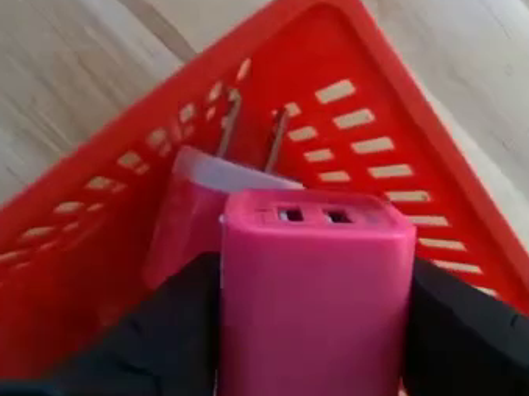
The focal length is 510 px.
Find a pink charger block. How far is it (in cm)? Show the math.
Pixel: (311, 311)
Endpoints: (220, 313), (405, 320)
Apparent span = √((405 - 220)² + (320 - 313)²) = 185 px
Physical span ≈ 3.1 cm
Distance from the camera = focal length × physical span / apparent span = 510 × 3.1 / 185 = 8.5 cm
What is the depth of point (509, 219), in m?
0.162
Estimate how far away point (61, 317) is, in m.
0.133
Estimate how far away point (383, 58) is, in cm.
8.8
